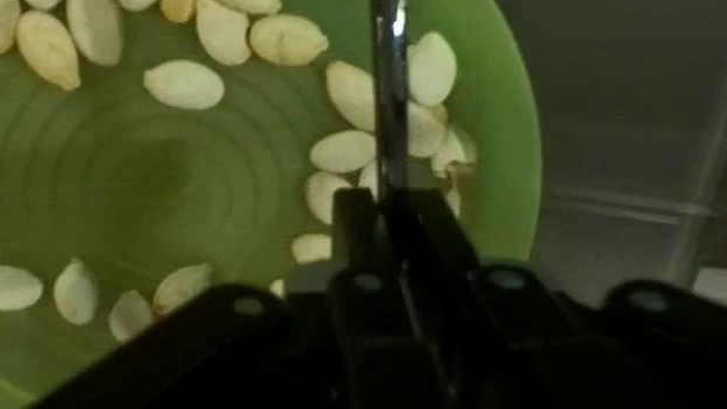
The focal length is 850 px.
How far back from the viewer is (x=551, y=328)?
0.116 m

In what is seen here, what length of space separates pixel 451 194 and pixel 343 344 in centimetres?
13.1

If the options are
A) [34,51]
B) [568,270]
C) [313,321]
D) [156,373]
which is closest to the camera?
[156,373]

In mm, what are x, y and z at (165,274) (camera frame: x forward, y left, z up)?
(226, 53, -19)

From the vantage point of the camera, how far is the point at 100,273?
222 millimetres

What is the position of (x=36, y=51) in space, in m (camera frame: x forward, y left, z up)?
(0.189, 0.076, 0.035)

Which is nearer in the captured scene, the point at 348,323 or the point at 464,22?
the point at 348,323

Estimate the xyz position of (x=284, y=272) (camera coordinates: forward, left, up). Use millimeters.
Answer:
(233, 22, -18)

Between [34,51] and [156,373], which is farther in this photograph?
[34,51]

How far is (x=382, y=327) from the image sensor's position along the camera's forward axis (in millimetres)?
116

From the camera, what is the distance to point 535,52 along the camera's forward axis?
0.774 feet

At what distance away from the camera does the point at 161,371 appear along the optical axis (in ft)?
0.342

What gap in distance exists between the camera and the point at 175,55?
0.653ft

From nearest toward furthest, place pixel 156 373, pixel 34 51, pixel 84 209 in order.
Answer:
pixel 156 373
pixel 34 51
pixel 84 209

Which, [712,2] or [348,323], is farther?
[712,2]

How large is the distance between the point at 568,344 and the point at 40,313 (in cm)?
16.1

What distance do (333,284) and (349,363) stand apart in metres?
0.029

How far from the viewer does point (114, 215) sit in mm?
215

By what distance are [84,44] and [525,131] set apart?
108mm

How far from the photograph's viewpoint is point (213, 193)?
0.715ft

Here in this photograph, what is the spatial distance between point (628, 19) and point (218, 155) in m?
0.115

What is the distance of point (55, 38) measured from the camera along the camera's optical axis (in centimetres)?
18.8

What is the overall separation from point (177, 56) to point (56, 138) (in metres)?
0.037
